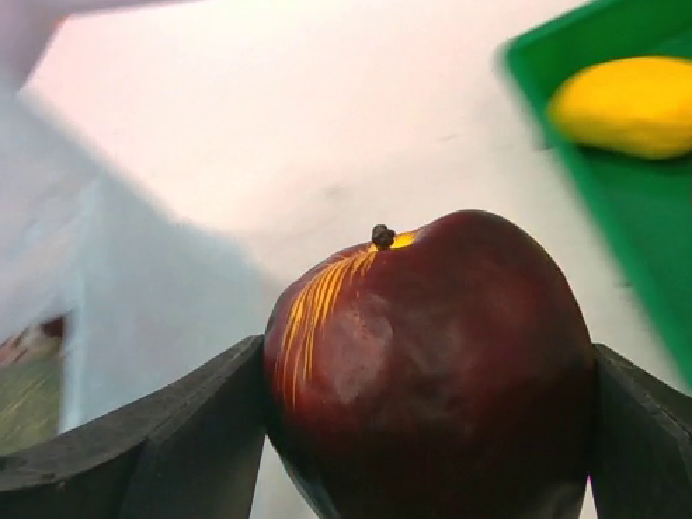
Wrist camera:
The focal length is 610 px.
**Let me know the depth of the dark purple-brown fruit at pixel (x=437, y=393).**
104 millimeters

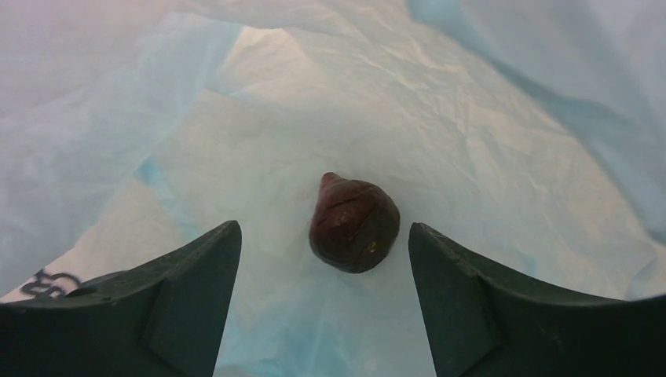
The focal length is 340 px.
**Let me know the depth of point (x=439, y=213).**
210 millimeters

